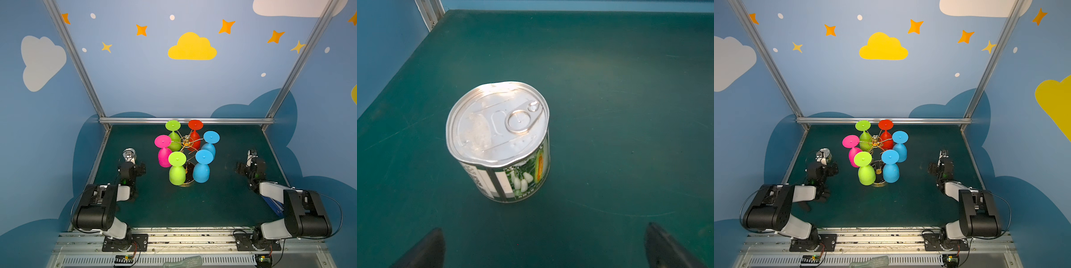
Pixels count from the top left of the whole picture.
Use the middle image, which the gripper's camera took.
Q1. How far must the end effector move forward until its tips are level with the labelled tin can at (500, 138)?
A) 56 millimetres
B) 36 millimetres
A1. A)

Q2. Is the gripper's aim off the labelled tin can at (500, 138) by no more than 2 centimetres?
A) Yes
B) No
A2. B)

